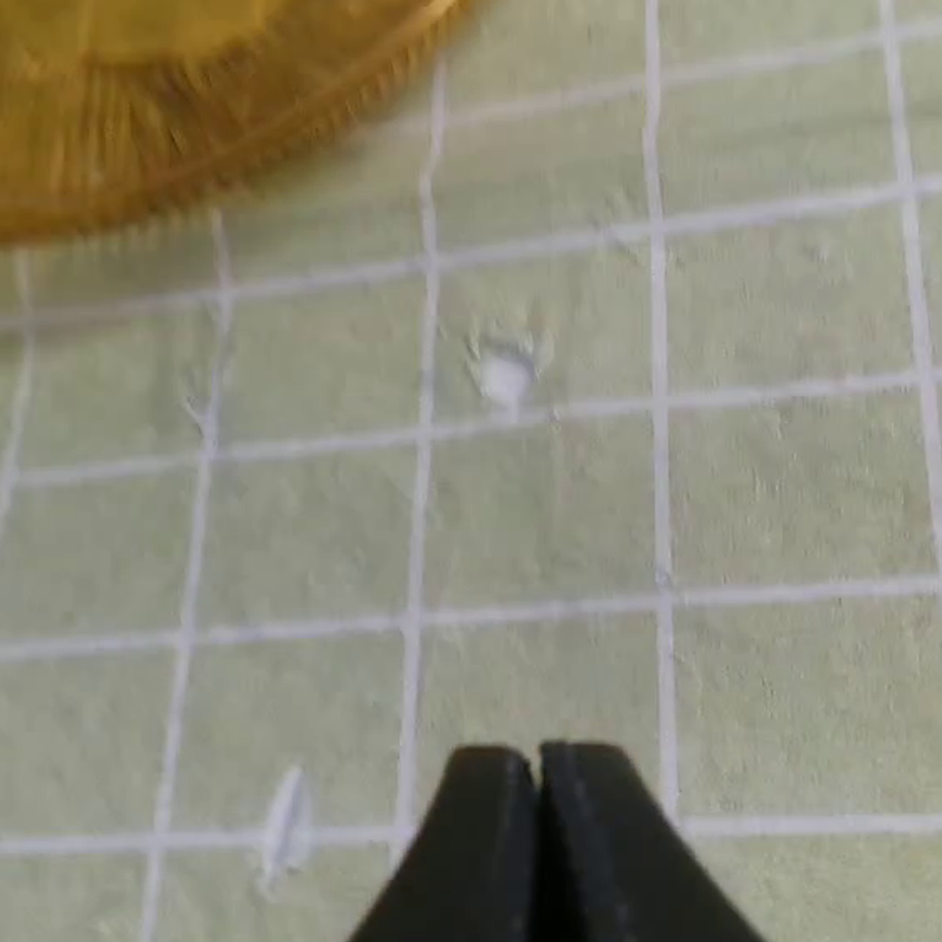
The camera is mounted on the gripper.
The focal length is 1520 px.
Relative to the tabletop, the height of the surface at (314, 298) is 0.000m.
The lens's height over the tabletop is 0.254m.
